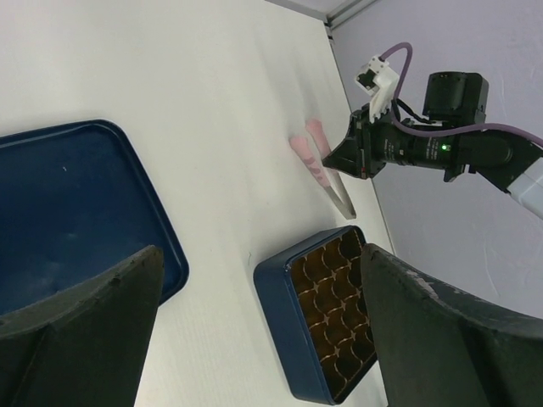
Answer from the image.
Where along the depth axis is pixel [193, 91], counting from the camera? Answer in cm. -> I'd estimate 45.3 centimeters.
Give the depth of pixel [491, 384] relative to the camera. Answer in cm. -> I'd estimate 6.3 centimeters.
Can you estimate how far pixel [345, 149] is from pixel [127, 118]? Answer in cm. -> That's roughly 32.3 centimeters.
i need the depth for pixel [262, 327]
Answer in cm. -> Approximately 44.5 centimeters.
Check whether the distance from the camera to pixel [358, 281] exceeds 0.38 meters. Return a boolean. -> true
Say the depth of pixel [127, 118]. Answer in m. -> Estimated at 0.379 meters.
